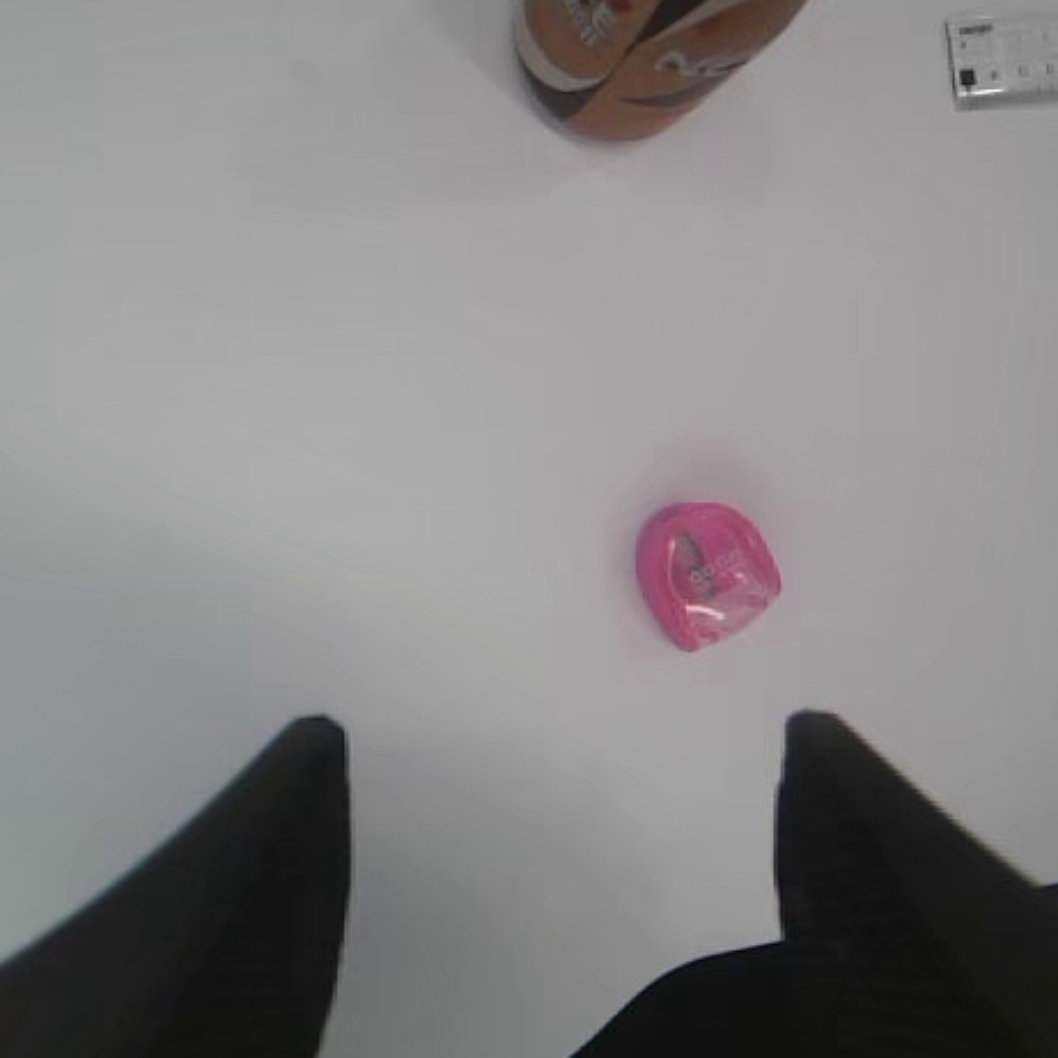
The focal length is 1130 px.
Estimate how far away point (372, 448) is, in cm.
31.0
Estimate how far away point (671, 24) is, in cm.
26.1
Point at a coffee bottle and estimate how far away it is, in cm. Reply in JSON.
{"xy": [623, 60], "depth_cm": 28.0}
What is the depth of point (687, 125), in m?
0.341
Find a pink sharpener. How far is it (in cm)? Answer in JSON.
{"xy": [705, 561], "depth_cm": 32.4}
